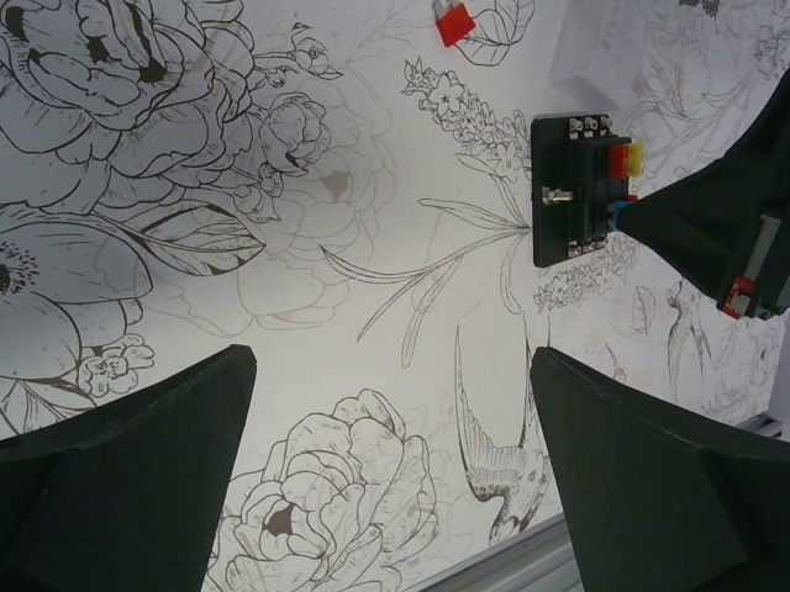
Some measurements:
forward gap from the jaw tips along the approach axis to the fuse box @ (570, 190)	0.144 meters
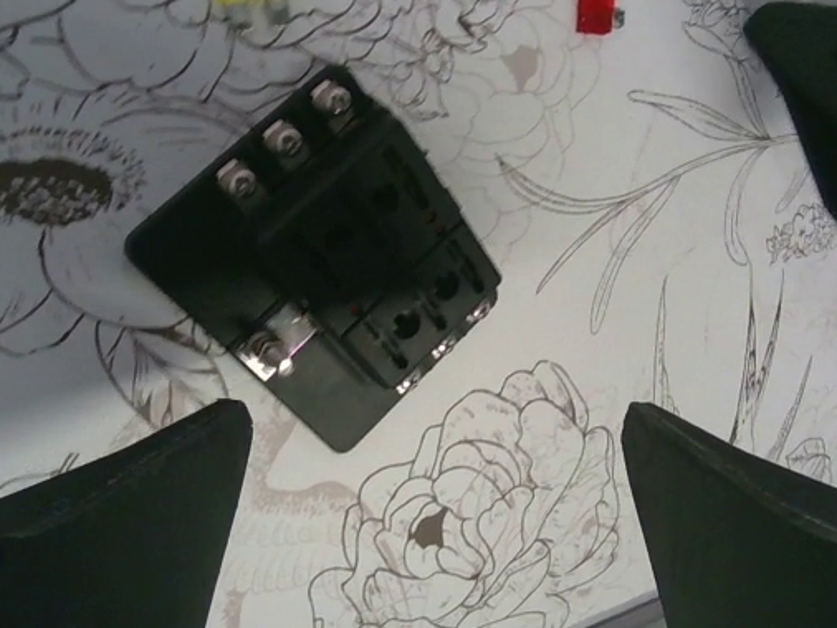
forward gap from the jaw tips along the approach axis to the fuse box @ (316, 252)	0.032 meters
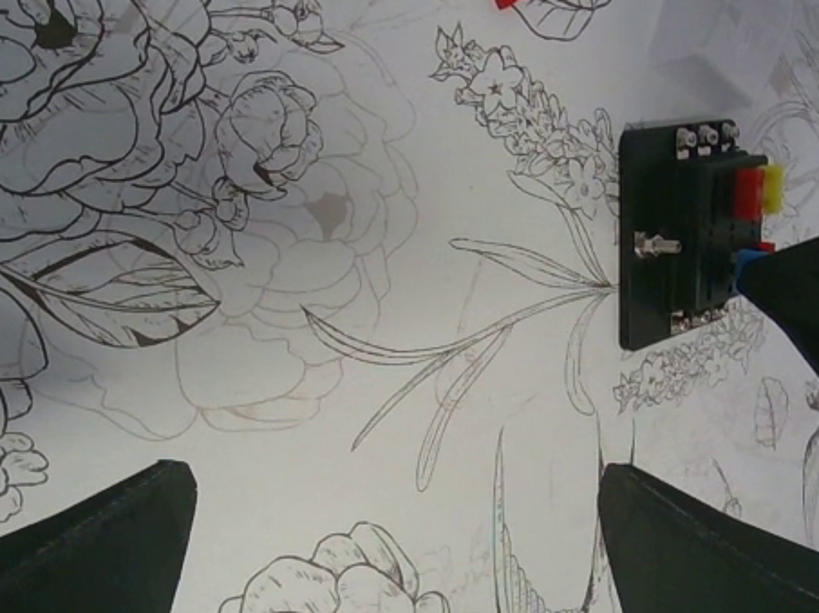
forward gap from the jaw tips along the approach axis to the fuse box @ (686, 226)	0.139 meters
